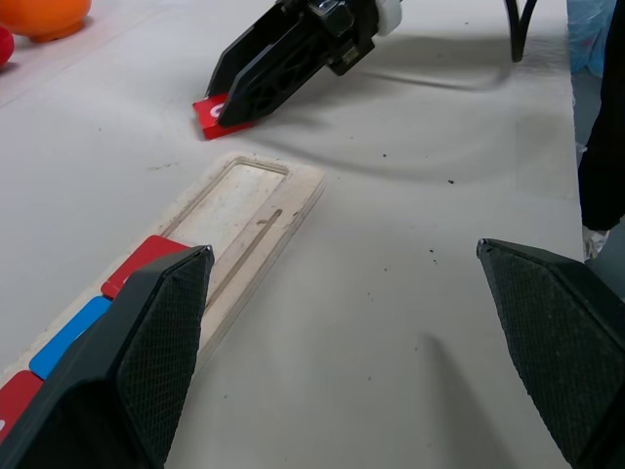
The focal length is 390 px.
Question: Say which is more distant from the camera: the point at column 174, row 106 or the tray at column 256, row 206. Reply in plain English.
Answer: As for the point at column 174, row 106 and the tray at column 256, row 206, the farther away is the point at column 174, row 106.

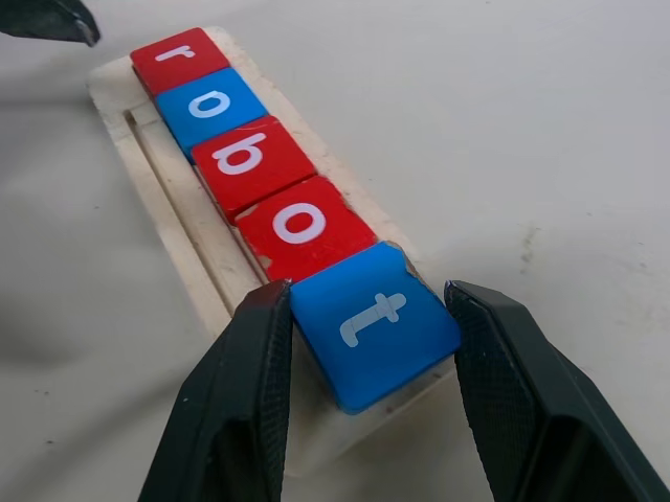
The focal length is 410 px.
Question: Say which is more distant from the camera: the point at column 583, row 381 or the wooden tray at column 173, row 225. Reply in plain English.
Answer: As for the point at column 583, row 381 and the wooden tray at column 173, row 225, the farther away is the wooden tray at column 173, row 225.

